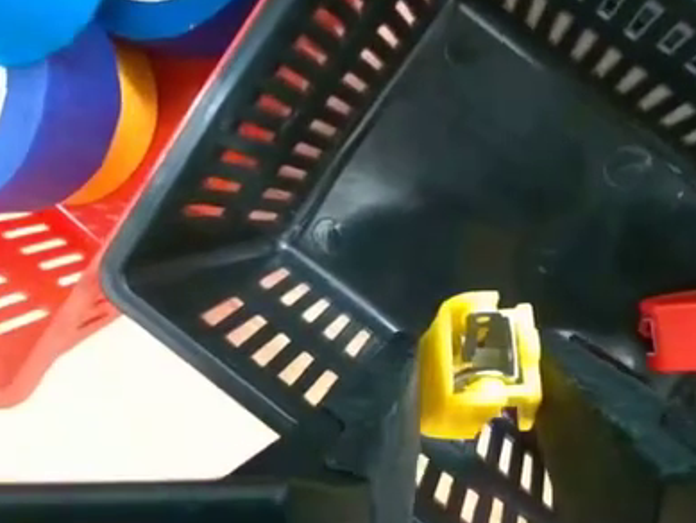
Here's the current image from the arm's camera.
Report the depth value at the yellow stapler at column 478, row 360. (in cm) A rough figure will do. 10 cm
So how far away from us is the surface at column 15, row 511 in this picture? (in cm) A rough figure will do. 4 cm
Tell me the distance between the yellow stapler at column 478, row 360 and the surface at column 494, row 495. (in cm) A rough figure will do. 5 cm
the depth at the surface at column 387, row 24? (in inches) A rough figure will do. 5 in
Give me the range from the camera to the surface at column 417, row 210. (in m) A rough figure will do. 0.16 m
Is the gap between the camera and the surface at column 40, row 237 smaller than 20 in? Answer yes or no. yes
